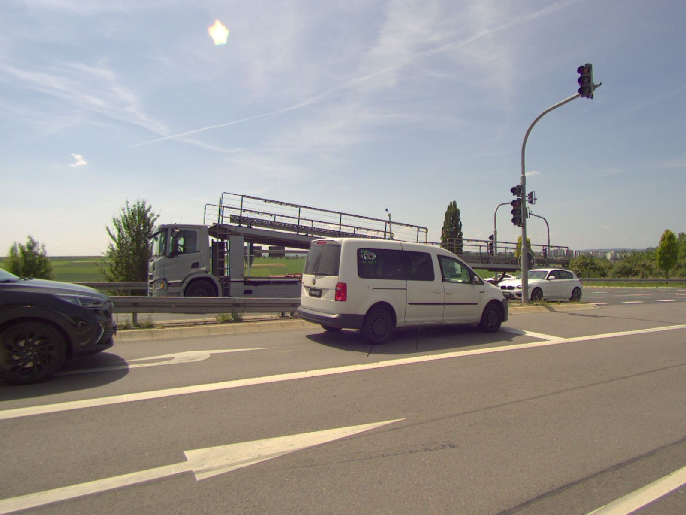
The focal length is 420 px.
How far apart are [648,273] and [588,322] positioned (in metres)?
45.0

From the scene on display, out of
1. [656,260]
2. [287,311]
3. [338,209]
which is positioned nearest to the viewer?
[287,311]

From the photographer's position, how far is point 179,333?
7.74m

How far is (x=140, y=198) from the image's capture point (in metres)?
23.8

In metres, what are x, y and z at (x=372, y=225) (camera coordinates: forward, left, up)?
(20.47, -1.41, 1.49)

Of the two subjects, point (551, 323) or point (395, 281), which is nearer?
point (395, 281)

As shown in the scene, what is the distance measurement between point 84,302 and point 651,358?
8292 mm

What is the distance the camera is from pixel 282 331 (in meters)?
8.50

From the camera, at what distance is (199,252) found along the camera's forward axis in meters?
13.9

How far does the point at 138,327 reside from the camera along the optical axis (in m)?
7.52

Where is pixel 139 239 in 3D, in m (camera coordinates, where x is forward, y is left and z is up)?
(24.29, 11.85, 1.02)

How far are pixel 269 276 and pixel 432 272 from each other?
8144 mm

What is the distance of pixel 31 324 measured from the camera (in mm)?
4718

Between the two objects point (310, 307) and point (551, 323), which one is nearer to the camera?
point (310, 307)

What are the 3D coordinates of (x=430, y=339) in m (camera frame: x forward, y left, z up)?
(7.83, -1.62, -1.46)

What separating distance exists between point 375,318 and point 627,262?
196ft

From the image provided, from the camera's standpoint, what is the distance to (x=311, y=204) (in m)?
16.0

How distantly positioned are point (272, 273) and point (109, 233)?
1186cm

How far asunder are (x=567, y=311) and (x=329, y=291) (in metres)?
8.55

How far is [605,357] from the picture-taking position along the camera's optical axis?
6700mm

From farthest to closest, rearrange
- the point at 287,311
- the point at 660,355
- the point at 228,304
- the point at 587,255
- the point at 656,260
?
the point at 587,255, the point at 656,260, the point at 287,311, the point at 228,304, the point at 660,355

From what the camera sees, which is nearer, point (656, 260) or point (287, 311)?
point (287, 311)

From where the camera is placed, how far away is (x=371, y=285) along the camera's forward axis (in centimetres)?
740
